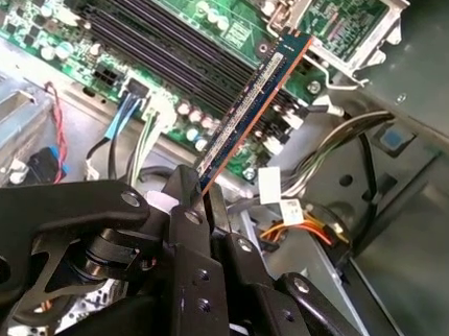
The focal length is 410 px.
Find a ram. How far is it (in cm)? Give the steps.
Position in the image: (256, 103)
Edge pixels: (200, 180), (300, 34)
Size in pixels = sqrt((300 - 200)^2 + (180 - 34)^2) = 177 px
Actual size: about 5.7 cm
Distance = focal length * actual size / size in pixels = 410 * 5.7 / 177 = 13.2 cm
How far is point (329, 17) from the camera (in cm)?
25.1
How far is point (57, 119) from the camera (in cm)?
28.9
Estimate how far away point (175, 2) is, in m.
0.247
